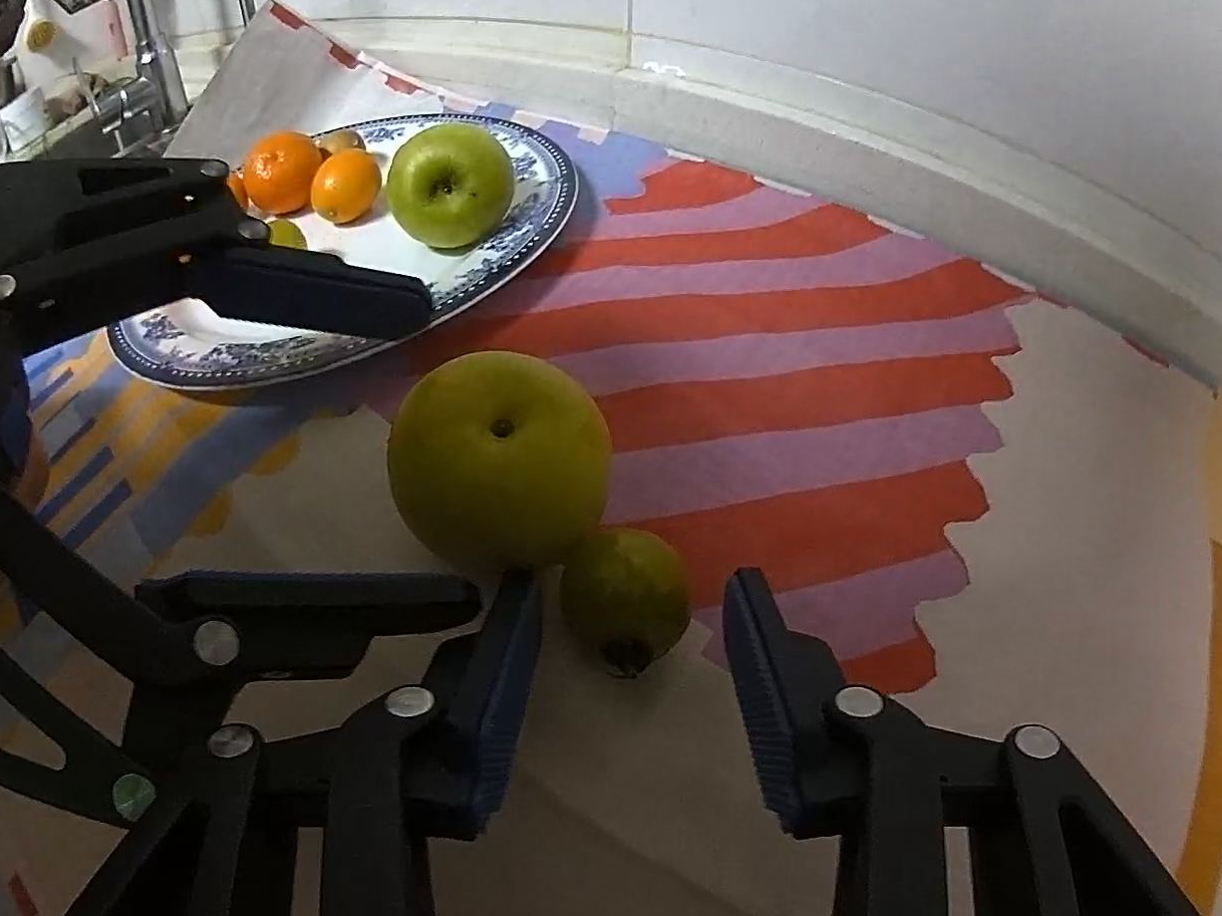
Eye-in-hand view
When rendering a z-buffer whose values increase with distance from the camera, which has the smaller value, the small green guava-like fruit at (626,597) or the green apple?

the small green guava-like fruit

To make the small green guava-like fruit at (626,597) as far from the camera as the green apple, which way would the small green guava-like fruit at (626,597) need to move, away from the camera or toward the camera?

away from the camera

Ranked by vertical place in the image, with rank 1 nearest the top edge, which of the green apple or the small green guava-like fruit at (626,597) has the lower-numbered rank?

the green apple

